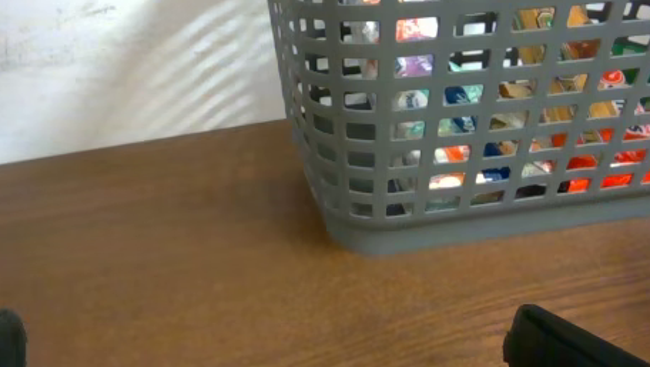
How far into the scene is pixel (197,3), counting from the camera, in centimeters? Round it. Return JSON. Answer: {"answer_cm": 53}
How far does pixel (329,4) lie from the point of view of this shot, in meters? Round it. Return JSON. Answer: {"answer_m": 0.27}
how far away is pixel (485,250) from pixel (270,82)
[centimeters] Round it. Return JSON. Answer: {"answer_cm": 35}
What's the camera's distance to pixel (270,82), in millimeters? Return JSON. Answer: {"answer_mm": 612}
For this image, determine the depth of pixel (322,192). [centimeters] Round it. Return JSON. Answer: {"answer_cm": 38}
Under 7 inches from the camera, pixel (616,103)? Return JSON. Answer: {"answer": false}
